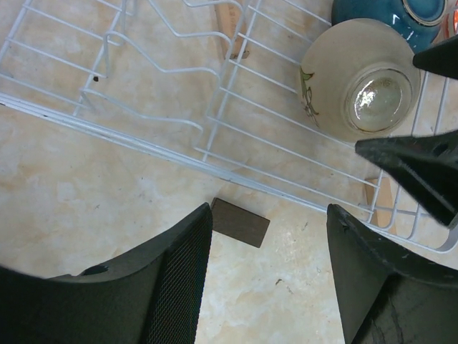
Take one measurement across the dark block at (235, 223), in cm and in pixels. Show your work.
Real size ≈ 2.9 cm
Opposite edges: (231, 237), (242, 208)
Size in pixels = √((242 − 231)² + (237 − 208)²) = 31 px
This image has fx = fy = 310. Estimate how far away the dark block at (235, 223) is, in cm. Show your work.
Depth = focal length × real size / size in pixels = 310 × 2.9 / 31 = 29.0 cm
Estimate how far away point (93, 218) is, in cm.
27.0
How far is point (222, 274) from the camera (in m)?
0.305
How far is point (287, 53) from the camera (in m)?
0.344
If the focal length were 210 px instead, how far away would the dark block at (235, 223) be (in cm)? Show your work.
Depth = focal length × real size / size in pixels = 210 × 2.9 / 31 = 19.6 cm
